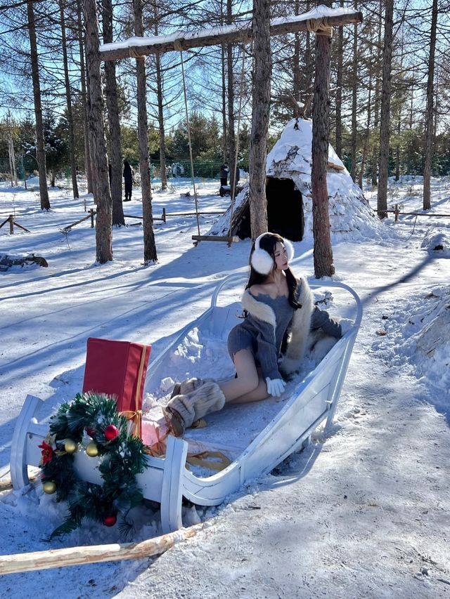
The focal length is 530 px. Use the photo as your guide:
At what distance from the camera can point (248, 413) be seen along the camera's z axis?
363 cm

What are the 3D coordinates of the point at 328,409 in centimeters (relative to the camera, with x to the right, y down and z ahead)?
(73, 78, 375)

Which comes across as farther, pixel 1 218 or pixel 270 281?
pixel 1 218

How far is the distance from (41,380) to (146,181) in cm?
662

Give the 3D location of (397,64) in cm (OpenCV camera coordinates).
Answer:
(725, -986, 2217)

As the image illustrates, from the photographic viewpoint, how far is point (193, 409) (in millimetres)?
3424

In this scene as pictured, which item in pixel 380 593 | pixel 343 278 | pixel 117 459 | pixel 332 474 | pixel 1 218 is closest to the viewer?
pixel 380 593

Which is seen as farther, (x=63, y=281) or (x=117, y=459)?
(x=63, y=281)

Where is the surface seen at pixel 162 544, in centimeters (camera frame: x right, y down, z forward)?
(-26, 104, 223)

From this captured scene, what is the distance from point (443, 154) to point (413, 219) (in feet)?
70.7

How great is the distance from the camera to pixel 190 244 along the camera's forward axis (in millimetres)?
13836

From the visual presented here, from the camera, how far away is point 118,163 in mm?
15508

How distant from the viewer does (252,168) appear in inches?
294

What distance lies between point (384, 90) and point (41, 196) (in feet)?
40.6

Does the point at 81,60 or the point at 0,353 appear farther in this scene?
the point at 81,60

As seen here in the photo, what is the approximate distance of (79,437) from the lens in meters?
2.53

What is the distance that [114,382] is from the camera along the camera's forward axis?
2.91 m

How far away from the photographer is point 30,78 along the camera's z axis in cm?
1903

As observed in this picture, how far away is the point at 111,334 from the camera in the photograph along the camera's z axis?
5.60m

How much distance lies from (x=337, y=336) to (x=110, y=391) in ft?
6.28

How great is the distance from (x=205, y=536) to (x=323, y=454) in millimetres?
1254

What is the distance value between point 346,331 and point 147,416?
169 centimetres

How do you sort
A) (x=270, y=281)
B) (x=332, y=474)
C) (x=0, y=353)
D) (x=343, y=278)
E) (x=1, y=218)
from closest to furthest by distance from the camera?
(x=332, y=474) → (x=270, y=281) → (x=0, y=353) → (x=343, y=278) → (x=1, y=218)
